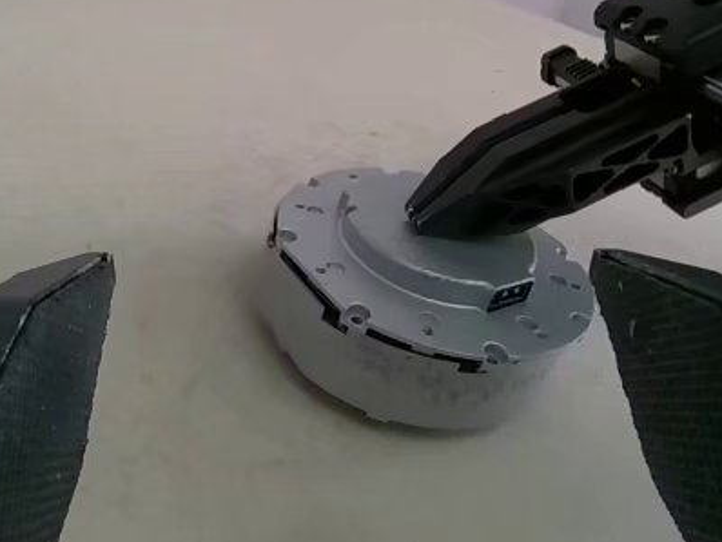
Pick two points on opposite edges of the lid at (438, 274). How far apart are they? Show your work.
True span ≈ 9.0 cm
Endpoints: (281, 201), (573, 338)
Apparent span = √((573 − 281)² + (338 − 201)²) = 323 px
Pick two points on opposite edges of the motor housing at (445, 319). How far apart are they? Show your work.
True span ≈ 8.3 cm
Endpoints: (269, 234), (548, 369)
Apparent span = √((548 − 269)² + (369 − 234)²) = 310 px
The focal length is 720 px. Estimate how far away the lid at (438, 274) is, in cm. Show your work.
Depth = focal length × true span / apparent span = 720 × 9.0 / 323 = 20.1 cm
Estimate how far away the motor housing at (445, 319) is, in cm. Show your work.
Depth = focal length × true span / apparent span = 720 × 8.3 / 310 = 19.3 cm
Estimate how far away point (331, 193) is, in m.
0.227
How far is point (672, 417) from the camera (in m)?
0.082
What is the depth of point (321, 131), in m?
0.334
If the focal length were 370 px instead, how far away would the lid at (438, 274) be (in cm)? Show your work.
Depth = focal length × true span / apparent span = 370 × 9.0 / 323 = 10.3 cm
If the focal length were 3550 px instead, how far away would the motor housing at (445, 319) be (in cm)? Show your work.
Depth = focal length × true span / apparent span = 3550 × 8.3 / 310 = 95.0 cm
